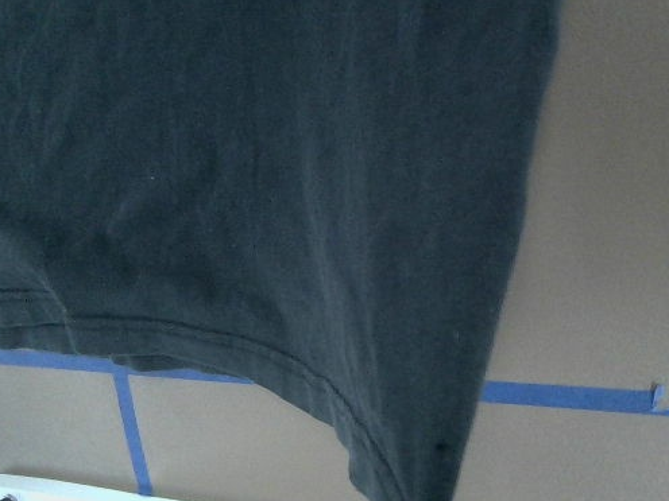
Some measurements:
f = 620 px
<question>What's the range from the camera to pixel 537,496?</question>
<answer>10.3 in</answer>
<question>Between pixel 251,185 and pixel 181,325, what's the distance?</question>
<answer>3.2 in</answer>
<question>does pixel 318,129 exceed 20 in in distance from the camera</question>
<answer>no</answer>
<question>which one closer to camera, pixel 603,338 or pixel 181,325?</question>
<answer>pixel 603,338</answer>
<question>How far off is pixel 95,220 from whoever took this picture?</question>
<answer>12.4 in</answer>
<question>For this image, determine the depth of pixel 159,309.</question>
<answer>12.1 in</answer>
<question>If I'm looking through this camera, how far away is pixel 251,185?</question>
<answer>11.0 in</answer>
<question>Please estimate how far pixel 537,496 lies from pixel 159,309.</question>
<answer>7.6 in</answer>
